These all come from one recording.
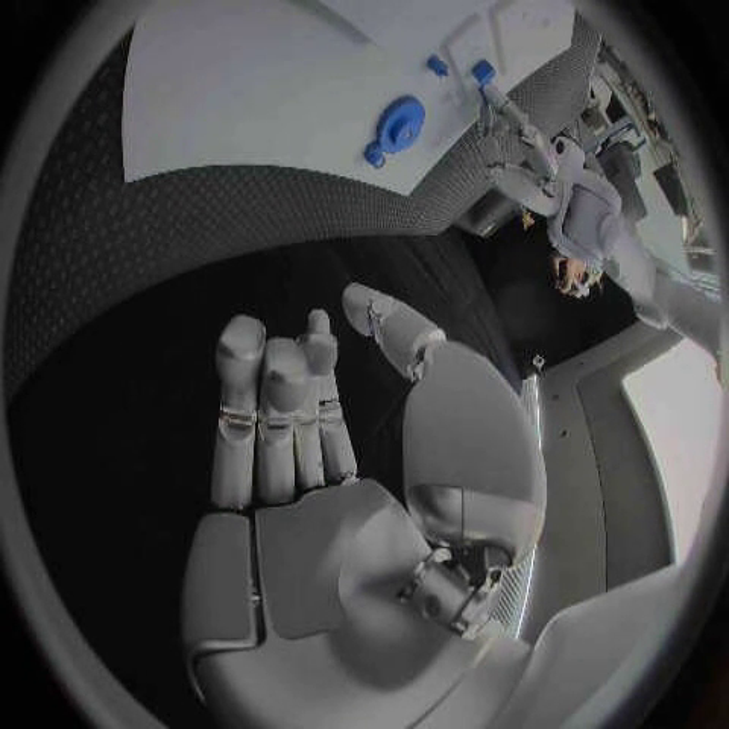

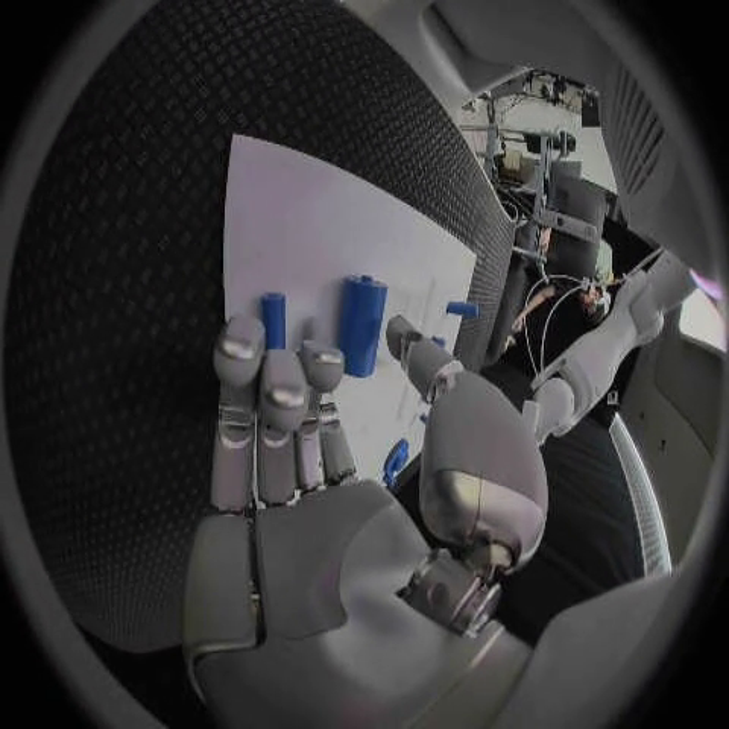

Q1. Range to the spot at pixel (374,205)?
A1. 15cm

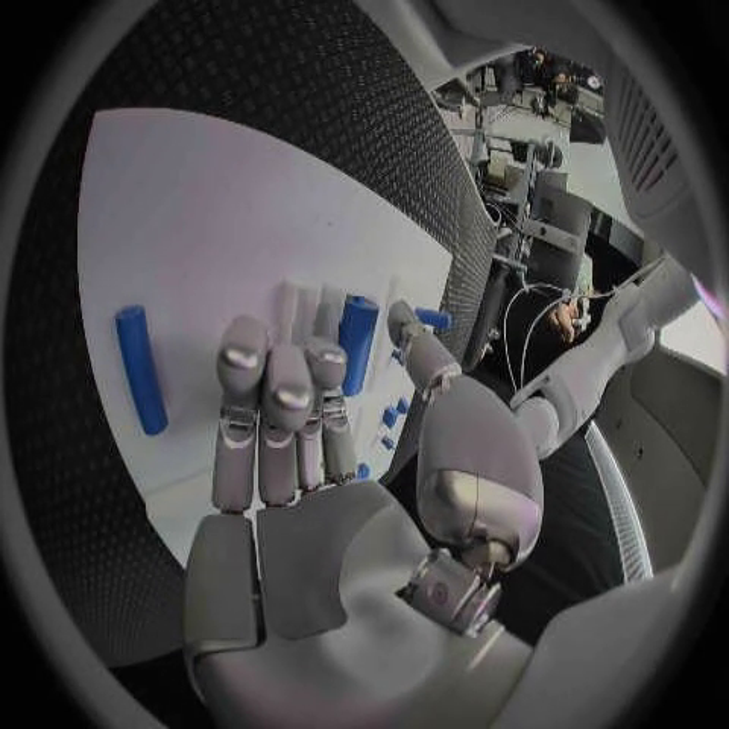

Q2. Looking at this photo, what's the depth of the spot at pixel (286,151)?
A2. 9cm

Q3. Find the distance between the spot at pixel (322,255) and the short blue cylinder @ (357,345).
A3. 6cm

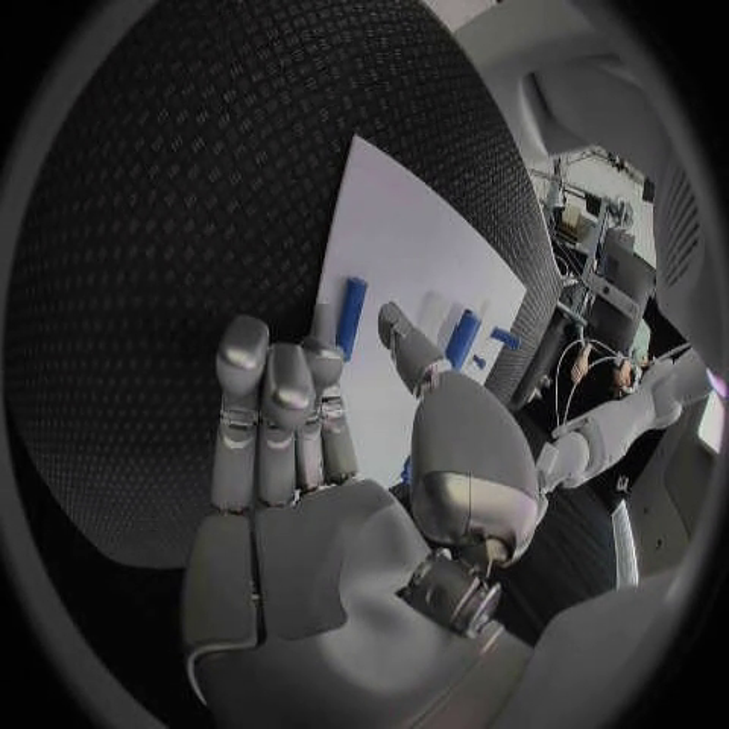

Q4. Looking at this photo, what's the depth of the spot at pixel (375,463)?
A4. 30cm

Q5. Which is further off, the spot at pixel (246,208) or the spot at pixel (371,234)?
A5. the spot at pixel (371,234)

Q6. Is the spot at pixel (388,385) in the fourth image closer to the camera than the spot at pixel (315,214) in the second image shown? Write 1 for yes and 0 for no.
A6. 0

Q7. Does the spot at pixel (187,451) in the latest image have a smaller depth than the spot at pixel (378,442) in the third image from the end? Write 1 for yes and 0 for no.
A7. 1

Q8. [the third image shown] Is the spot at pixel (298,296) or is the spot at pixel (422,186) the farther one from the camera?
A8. the spot at pixel (422,186)

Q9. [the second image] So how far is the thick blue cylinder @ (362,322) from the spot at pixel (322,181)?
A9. 8cm

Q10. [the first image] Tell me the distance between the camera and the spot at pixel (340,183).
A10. 22cm

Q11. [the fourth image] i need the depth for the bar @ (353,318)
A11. 14cm

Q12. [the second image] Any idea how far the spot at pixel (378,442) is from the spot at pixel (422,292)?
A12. 18cm

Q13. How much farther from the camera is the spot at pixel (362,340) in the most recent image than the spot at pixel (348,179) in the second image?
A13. 5cm

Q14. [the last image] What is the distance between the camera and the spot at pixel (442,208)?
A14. 15cm

